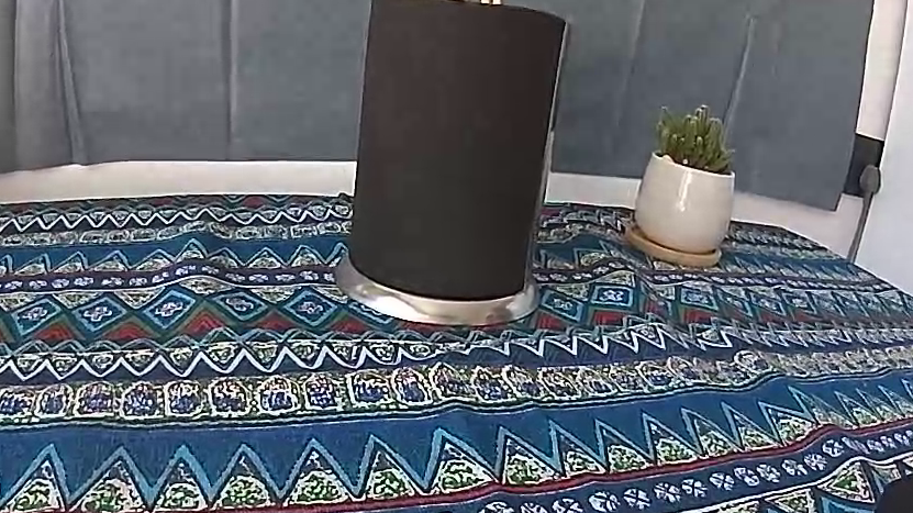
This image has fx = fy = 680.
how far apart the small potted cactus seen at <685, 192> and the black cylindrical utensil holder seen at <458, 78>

10.1 inches

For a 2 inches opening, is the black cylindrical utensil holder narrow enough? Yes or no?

no

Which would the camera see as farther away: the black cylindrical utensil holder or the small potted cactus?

the small potted cactus

